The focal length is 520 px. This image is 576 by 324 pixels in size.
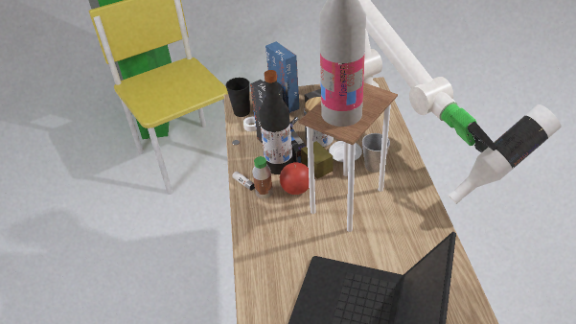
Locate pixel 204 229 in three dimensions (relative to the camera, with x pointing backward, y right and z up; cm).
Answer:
(-252.8, -38.8, -31.7)

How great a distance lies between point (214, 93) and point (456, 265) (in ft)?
5.41

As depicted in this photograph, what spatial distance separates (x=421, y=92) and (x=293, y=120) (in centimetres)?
41.4

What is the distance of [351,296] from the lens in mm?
1125

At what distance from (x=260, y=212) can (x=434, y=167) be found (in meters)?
1.64

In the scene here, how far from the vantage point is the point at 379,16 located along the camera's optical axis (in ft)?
4.71

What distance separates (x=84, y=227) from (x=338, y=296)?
1.81 meters

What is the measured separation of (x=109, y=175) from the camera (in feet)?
9.32

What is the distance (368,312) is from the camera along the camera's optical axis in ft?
3.59

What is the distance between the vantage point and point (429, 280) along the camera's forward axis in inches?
39.58

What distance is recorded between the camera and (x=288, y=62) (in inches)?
59.34

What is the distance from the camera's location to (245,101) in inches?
62.51

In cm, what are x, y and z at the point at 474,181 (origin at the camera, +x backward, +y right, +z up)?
(-120.5, 44.0, -4.6)

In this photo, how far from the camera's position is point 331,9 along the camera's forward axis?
0.94 metres
